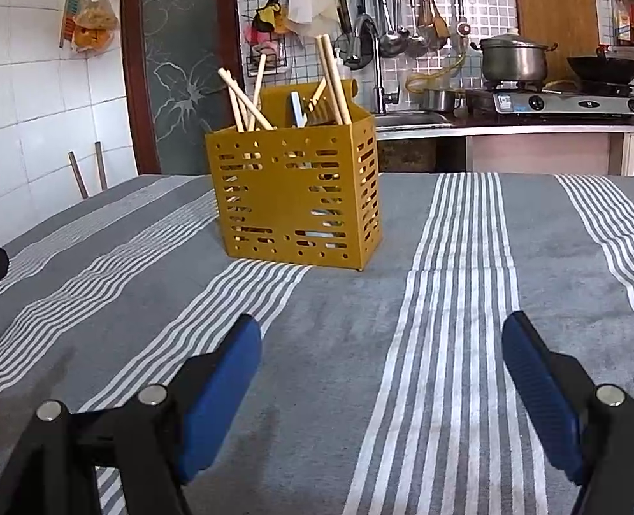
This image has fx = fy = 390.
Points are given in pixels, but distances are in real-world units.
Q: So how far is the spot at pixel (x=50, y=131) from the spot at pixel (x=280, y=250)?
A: 1667mm.
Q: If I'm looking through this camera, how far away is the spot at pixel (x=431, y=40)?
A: 1353mm.
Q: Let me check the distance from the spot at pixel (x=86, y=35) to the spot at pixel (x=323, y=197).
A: 1859mm.
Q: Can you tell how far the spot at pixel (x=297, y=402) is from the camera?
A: 217mm.
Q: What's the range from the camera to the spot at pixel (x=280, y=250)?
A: 385mm.
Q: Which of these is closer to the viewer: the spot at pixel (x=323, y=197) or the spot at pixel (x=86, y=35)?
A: The spot at pixel (x=323, y=197).
